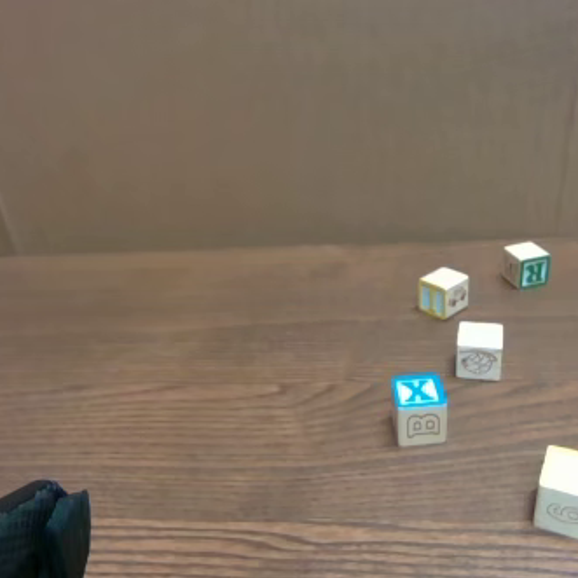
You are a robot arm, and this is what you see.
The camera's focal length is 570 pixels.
Using column numbers that increase to the right, is the column of the white cube seen at (479, 336) the smaller number compared with the pale cube seen at (577, 470)?
yes
Suppose a grasp at the current spot misses the pale cube seen at (577, 470). Seen from the camera, which side of the empty grasp is the pale cube seen at (577, 470) on, right or left?
right
Should the camera swing right or left to bring the white cube seen at (479, 336) toward the centre of the view?
right
